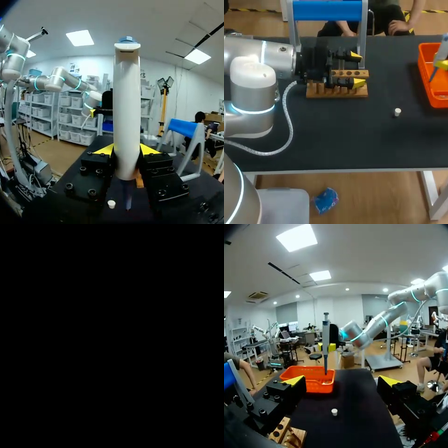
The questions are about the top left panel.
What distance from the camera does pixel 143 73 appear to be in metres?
2.548

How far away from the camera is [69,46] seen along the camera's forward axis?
2205 mm

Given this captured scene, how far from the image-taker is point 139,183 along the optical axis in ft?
0.971

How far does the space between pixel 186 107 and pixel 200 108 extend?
665mm

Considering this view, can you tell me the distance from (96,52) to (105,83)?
4.027 ft

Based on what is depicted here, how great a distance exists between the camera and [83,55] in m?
2.748

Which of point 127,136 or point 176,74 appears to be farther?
point 176,74

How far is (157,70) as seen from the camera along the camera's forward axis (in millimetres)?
2495

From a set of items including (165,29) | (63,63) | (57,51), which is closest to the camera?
(165,29)

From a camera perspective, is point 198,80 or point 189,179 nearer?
point 189,179

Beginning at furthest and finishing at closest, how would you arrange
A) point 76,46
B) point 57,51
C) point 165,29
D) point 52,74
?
point 57,51
point 76,46
point 165,29
point 52,74

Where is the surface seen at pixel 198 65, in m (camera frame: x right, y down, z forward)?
(2.513, -1.426, 1.842)

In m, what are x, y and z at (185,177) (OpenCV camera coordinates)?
(0.308, 0.302, 0.271)

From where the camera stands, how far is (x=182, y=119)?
241.5 cm

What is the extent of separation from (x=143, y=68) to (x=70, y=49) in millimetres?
2285

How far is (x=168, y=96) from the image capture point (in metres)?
2.467

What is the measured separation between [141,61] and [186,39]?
1529 mm

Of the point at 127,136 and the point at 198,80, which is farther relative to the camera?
the point at 198,80

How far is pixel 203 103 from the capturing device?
2.288m

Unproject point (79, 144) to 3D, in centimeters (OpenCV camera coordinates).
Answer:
(-88.3, 84.1, 239.6)

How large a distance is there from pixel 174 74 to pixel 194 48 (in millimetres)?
1208

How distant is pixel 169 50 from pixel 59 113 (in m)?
3.172

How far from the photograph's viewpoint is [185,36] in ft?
3.571
